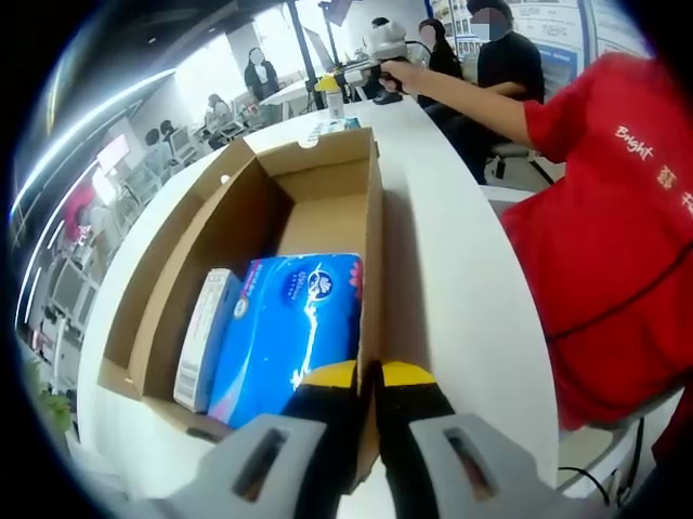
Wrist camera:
closer one? point column 270, row 110 / point column 396, row 271
Tell me briefly. -> It's point column 396, row 271.
Which lies at the greater depth: point column 374, row 125 or point column 289, row 79? Tell me briefly. -> Point column 289, row 79, I'd say.
Depth-wise, which is further back, point column 408, row 281 or point column 409, row 146? Tell me briefly. -> Point column 409, row 146 is more distant.
What's the camera depth reading for point column 510, row 249? Round it. Tell me briefly. -> I'd estimate 8in.
Not the pixel distance, the real one: how far is point column 374, row 125 from point column 409, row 146? Round it. Tell me briefly. -> Close to 6in.
Give an estimate of the distance between point column 270, row 110 and point column 289, row 79. Round it. Tell me briefly. -> About 26in, straight-line.
